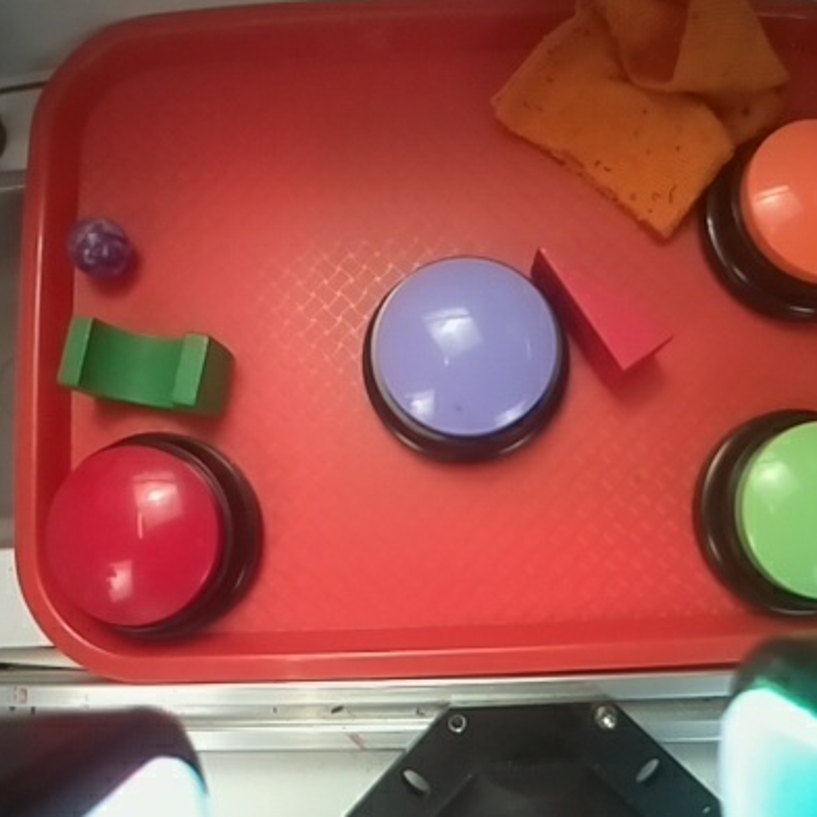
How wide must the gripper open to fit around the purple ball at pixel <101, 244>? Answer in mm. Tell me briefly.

I'd say 26mm.

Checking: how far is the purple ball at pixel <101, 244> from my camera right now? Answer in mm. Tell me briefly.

Its depth is about 281mm.

